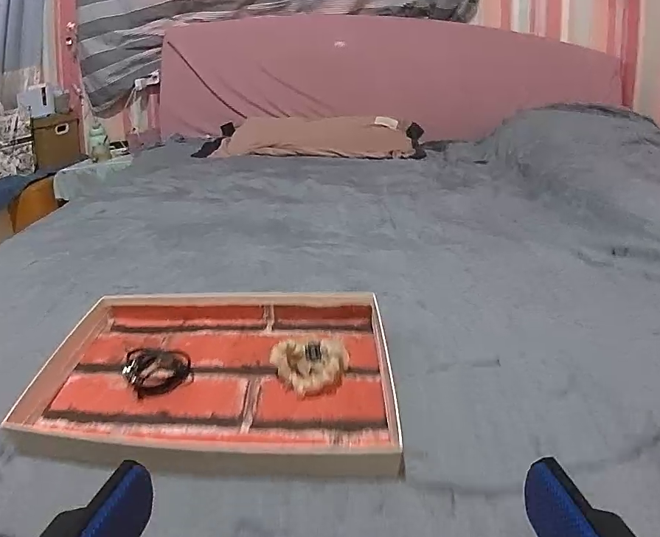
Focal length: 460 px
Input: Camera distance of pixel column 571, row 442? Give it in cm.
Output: The z-distance from the camera to pixel column 571, row 442 is 34 cm.
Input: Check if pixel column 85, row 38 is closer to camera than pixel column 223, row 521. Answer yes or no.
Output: No
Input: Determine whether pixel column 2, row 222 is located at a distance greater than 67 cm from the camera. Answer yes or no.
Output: Yes
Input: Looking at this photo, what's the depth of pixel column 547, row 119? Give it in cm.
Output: Relative to the camera, pixel column 547, row 119 sits at a depth of 147 cm.
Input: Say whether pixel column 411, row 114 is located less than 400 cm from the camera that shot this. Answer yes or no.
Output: Yes
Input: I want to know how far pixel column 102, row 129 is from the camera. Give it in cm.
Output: Relative to the camera, pixel column 102, row 129 sits at a depth of 196 cm.
